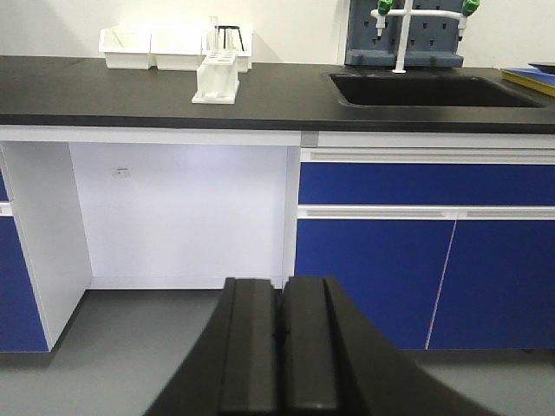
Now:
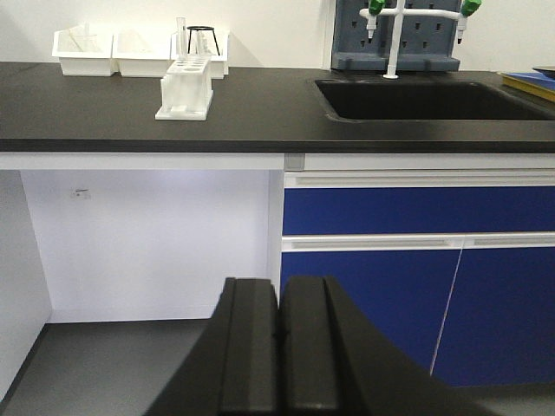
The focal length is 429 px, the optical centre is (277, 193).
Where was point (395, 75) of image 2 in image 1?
[403, 70]
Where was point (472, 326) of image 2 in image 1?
[466, 291]
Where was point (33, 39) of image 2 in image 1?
[79, 37]
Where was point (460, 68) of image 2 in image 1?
[464, 65]
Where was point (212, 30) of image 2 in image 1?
[237, 29]
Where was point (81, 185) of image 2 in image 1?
[122, 164]
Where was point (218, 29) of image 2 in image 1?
[243, 28]
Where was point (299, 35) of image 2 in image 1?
[316, 34]
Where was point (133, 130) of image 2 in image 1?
[174, 110]
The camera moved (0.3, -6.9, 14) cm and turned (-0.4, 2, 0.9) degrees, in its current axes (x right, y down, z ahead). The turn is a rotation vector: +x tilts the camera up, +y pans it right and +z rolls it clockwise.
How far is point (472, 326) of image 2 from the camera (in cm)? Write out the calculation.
Same point in image 1: (466, 291)
Lens distortion: small
With the camera's turn undone = (466, 291) rotated by (0.4, -2, -0.9) degrees = (450, 284)
Disparity in y = 284 − 326 = -42 px
Pixels from centre = 284 − 193 = 91 px
Depth = (focal length × move down − pixels from centre × move ahead) / disparity = (429 × (-6.9) − 91 × 14) / (-42) = (-2960.1 − 1274) / (-42) = -4234.1 / (-42) = 100.8 cm
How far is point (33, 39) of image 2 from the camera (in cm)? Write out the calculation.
Same point in image 1: (79, 37)
Lens distortion: small
With the camera's turn undone = (79, 37) rotated by (0.4, -2, -0.9) degrees = (57, 34)
Disparity in x = 57 − 33 = 24 px
Pixels from centre = 57 − 277 = -220 px
Depth = (focal length × move right − pixels from centre × move ahead) / disparity = (429 × 0.3 − (-220) × 14) / 24 = (128.7 − (-3080)) / 24 = 3208.7 / 24 = 133.7 cm
